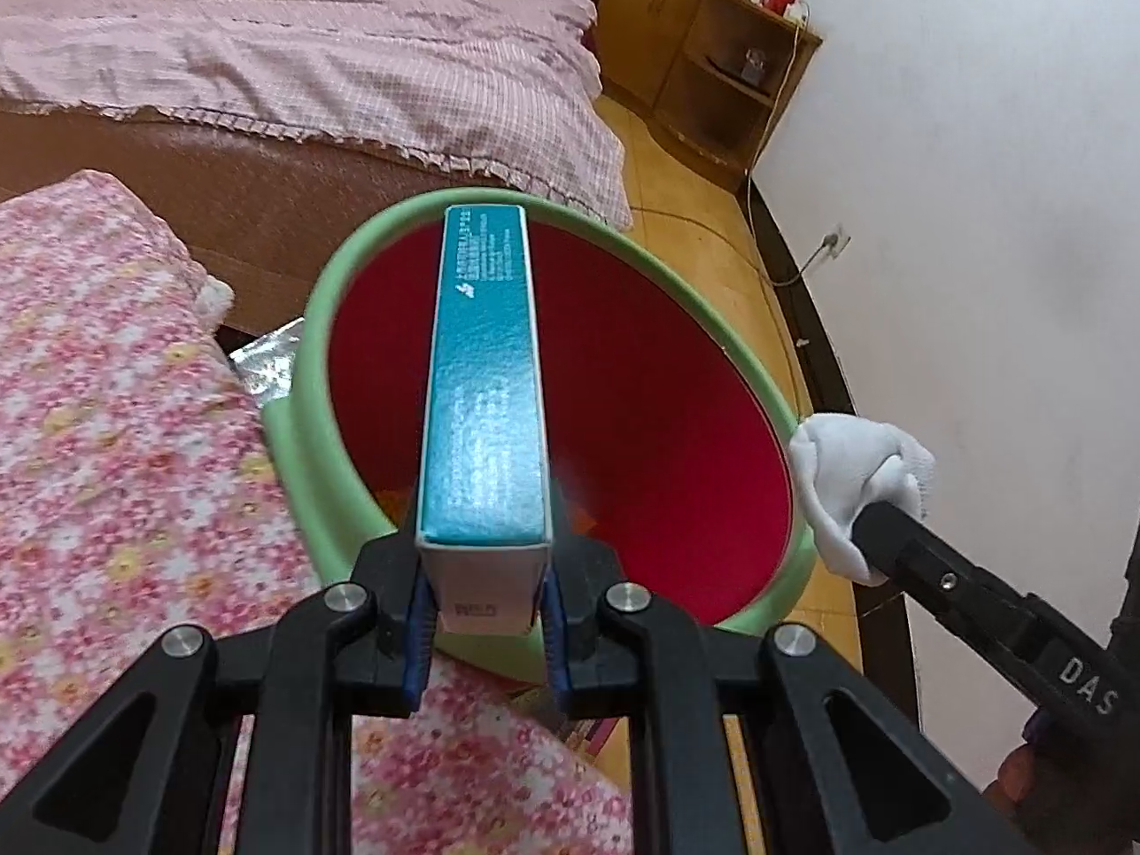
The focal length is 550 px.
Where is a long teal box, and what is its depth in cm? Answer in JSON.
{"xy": [489, 381], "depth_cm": 9.2}
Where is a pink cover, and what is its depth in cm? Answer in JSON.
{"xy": [236, 35], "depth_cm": 62.5}
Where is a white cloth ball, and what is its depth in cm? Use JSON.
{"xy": [856, 470], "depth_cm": 14.1}
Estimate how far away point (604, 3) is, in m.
2.308
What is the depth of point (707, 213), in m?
1.902
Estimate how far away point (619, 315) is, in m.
0.328
